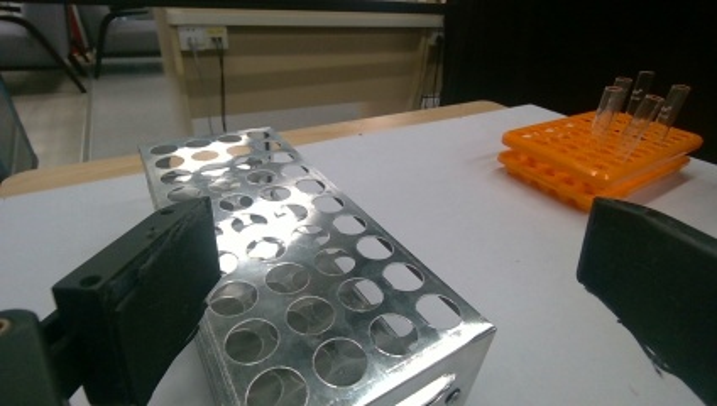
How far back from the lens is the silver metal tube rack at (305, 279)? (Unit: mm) ~161 mm.
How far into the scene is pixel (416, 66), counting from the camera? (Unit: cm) ~190.9 cm.
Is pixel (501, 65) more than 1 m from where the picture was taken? Yep.
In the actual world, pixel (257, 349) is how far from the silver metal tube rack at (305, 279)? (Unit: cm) ~3.8 cm.
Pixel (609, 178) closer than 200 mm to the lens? Nope.
